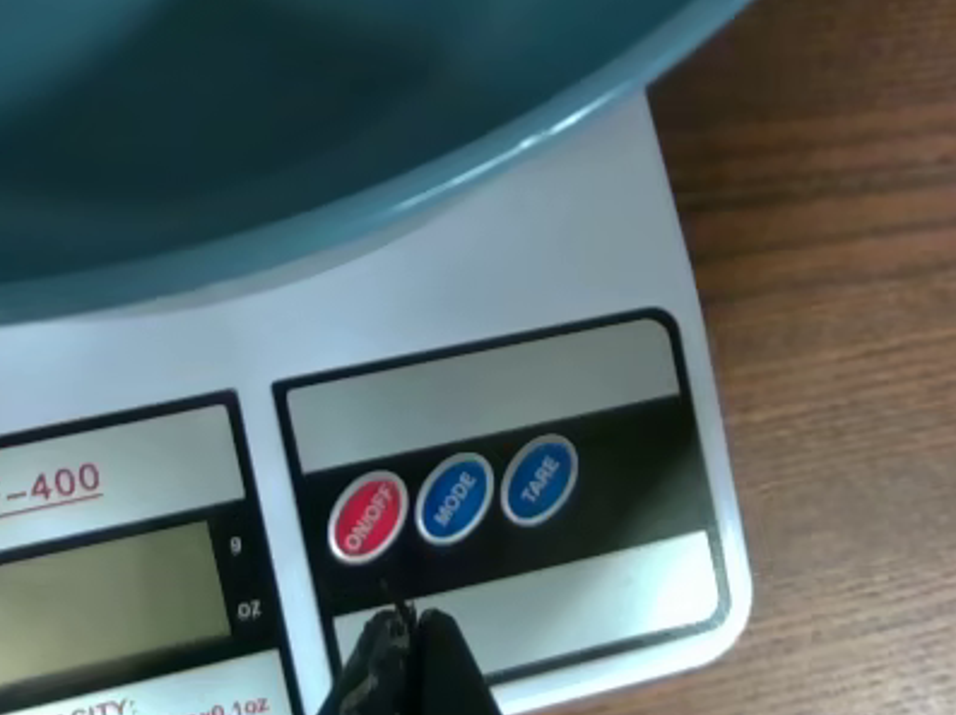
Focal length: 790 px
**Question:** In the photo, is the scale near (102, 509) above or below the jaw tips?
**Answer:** In the photo, the scale near (102, 509) is above the jaw tips.

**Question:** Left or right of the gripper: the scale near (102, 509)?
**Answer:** Easy: left.

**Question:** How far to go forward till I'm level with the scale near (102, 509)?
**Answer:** Still 2.9 centimeters.

